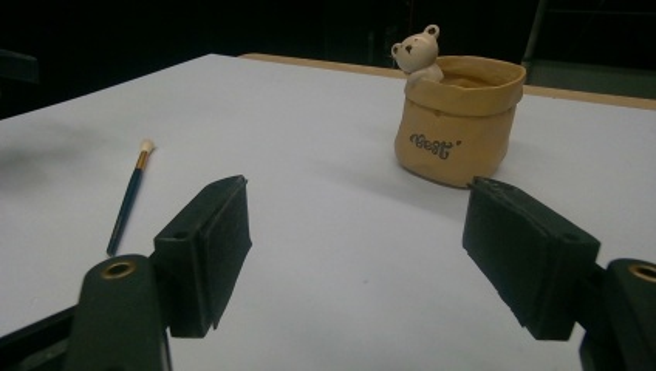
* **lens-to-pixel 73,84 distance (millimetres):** 738
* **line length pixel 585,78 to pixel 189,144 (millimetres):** 1641
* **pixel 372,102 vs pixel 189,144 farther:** pixel 372,102
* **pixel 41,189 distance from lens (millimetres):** 298
